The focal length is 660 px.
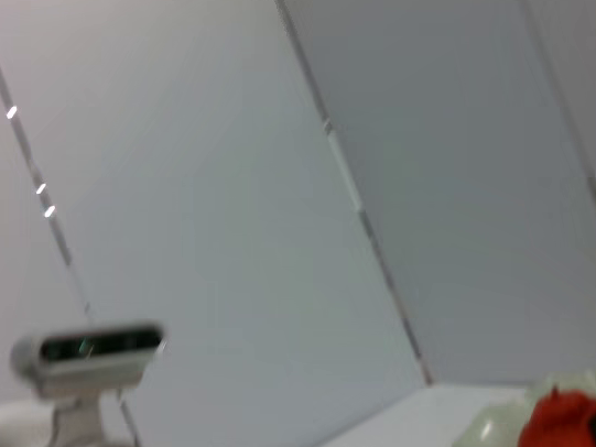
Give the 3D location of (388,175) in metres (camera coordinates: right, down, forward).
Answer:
(0.123, -0.065, 0.904)

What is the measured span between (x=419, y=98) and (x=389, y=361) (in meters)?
0.39

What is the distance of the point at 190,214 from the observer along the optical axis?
90.4 cm

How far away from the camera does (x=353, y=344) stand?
3.133 feet

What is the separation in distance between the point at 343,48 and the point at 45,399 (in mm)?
614

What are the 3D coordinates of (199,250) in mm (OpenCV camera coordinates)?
(-132, 36, 902)

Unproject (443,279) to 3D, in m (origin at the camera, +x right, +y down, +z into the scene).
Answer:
(0.191, 0.073, 0.872)

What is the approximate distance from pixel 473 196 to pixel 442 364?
28.8 cm

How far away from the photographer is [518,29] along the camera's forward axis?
0.65 m

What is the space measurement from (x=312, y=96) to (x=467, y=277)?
35.9 cm

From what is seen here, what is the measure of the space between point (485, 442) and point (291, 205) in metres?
0.47

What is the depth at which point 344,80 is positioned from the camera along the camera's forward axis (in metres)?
0.92

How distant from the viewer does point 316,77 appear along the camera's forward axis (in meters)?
0.98

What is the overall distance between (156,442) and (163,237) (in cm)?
26.0

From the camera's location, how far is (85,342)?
448 mm

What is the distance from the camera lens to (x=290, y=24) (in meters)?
0.99

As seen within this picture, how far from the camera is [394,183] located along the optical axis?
2.944 feet

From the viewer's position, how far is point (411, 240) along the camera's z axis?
2.980ft
